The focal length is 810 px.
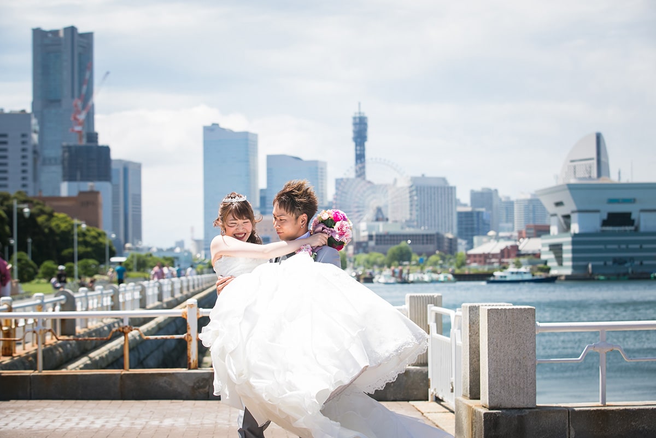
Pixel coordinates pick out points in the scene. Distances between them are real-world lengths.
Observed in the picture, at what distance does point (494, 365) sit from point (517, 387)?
0.96 feet

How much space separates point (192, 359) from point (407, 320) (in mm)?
5096

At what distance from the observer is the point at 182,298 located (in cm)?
4075

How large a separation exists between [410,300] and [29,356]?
19.9ft

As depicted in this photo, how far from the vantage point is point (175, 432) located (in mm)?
7848

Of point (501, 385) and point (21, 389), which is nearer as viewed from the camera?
point (501, 385)

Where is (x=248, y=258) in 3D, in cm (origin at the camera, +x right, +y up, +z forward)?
(-59, -29, 601)

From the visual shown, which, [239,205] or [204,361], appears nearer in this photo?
[239,205]

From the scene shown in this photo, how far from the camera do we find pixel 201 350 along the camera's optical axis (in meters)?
35.0

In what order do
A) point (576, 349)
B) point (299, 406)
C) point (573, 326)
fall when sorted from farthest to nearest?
point (576, 349), point (573, 326), point (299, 406)

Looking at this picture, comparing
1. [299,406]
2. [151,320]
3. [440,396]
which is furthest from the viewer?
[151,320]

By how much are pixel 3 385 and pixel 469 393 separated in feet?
19.3

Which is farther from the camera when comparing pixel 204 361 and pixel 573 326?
pixel 204 361

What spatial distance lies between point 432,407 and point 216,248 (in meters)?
4.25

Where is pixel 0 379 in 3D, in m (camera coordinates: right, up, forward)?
(-4.00, -1.95, 9.91)

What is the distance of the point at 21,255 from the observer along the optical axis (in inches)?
2566

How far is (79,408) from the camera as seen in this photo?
364 inches

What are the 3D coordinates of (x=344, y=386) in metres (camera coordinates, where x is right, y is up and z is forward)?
(0.10, -1.06, 5.14)

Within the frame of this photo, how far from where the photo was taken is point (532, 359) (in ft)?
22.5

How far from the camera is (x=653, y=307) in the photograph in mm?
66688

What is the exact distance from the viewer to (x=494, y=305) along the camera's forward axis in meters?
7.10

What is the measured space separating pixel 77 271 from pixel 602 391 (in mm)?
76230

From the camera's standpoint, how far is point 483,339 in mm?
6938
